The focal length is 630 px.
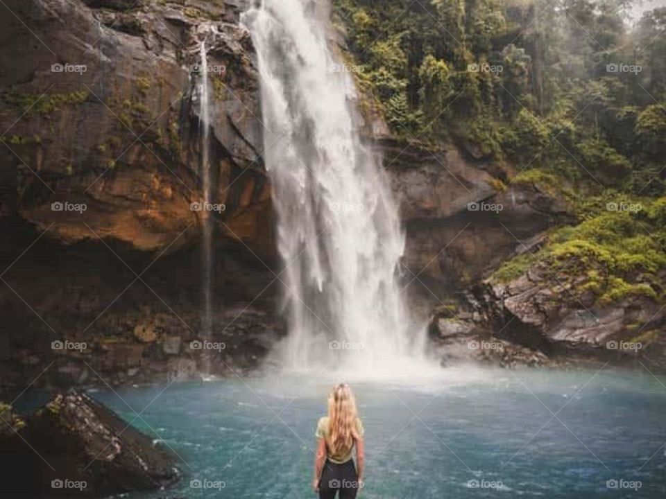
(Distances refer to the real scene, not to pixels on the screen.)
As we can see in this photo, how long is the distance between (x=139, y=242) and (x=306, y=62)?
27.7 ft

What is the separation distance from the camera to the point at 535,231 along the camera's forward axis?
2453 centimetres

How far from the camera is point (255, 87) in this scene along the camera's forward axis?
19453mm

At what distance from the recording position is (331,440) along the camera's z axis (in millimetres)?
6023

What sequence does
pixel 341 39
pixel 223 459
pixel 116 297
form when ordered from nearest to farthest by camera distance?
pixel 223 459, pixel 116 297, pixel 341 39

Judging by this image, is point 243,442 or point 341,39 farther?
point 341,39

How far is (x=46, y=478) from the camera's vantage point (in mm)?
8812

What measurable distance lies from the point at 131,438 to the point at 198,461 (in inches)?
48.2

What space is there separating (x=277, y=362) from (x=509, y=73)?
48.9ft

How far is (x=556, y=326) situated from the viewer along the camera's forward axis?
21.3 metres

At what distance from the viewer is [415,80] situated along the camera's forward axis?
23.9 metres

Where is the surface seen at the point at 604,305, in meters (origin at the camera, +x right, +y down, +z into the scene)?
(9.24, 1.90, 21.31)

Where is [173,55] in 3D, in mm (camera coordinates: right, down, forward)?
(-4721, -5745, 18500)

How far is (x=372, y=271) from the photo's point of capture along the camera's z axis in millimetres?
22281

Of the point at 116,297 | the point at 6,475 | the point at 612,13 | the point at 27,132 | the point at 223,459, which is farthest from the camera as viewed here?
the point at 612,13

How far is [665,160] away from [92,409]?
2432cm

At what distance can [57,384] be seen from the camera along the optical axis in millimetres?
18047

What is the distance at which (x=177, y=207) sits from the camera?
61.5ft

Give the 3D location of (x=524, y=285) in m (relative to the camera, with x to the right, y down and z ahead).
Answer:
(6.81, 1.30, 22.31)

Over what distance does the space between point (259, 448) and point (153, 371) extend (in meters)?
9.13

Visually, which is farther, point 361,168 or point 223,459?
point 361,168

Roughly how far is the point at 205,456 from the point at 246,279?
448 inches
